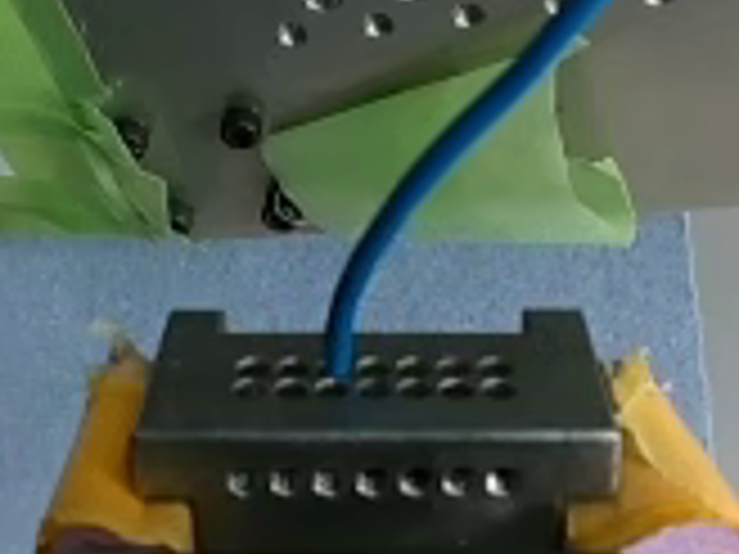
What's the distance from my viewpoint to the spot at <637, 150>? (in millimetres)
318 millimetres.
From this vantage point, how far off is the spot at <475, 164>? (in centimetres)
31.5 centimetres.
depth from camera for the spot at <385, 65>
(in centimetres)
30.7 centimetres.
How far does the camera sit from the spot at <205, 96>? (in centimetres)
32.4 centimetres.
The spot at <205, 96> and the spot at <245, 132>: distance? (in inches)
0.5 inches.
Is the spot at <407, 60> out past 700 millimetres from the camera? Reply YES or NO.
NO.
